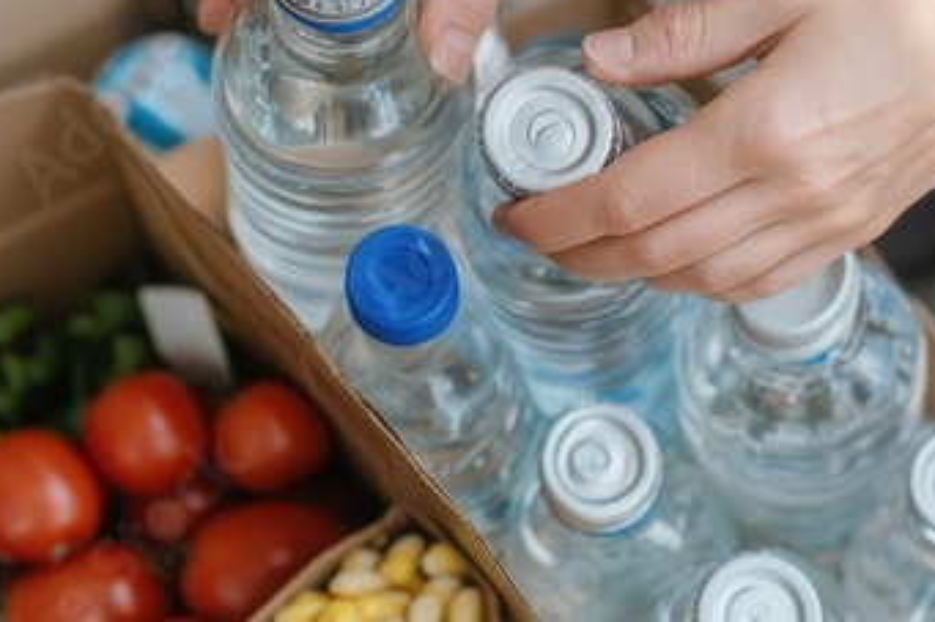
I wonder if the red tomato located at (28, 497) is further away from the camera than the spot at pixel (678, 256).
Yes.
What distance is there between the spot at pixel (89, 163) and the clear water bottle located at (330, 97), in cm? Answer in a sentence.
In the real scene, the spot at pixel (89, 163) and the clear water bottle located at (330, 97) are separated by 12.9 cm, point to point.
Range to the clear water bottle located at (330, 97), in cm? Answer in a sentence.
From the viewpoint of this photo, the clear water bottle located at (330, 97) is 75.0 cm away.
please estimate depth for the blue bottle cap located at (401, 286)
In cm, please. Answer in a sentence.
The z-distance from the camera to the blue bottle cap located at (401, 286) is 70.9 cm.
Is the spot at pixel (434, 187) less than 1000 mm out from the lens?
Yes.
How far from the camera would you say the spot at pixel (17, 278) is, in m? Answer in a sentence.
The distance from the camera to the spot at pixel (17, 278) is 0.878 m.
